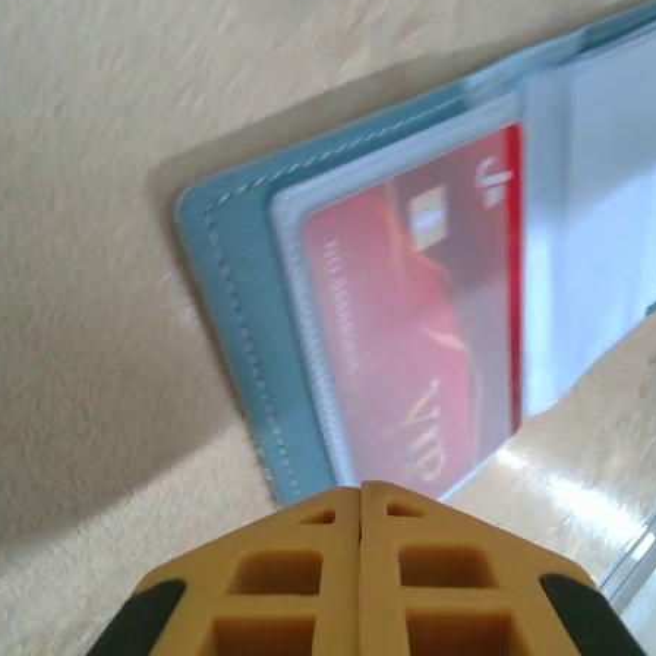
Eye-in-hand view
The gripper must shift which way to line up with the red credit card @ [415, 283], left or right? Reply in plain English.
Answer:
To reach the red credit card @ [415, 283], the hand has to go right.
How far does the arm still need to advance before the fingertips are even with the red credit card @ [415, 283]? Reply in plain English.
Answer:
In the pointing direction, the distance still to close between the jaws and the red credit card @ [415, 283] is 1.2 in.
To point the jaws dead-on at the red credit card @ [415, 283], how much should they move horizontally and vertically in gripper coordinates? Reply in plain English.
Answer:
The alignment correction needed for the red credit card @ [415, 283] in the end effector's frame is 0.4 in right and 1.1 in up.
